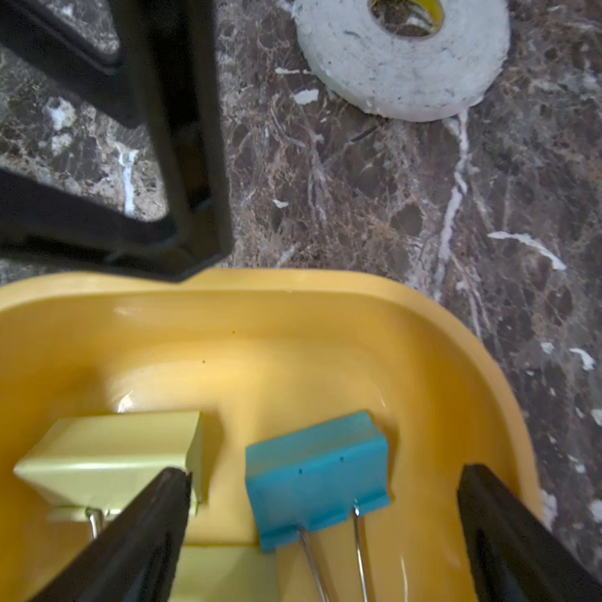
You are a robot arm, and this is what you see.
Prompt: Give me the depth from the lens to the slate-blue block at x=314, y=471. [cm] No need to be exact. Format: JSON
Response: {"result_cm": 13}

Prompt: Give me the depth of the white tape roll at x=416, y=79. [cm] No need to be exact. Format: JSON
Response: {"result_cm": 18}

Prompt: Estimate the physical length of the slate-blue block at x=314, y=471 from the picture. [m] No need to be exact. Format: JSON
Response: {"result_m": 0.05}

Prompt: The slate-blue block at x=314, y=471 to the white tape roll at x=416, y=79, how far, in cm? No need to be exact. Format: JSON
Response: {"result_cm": 18}

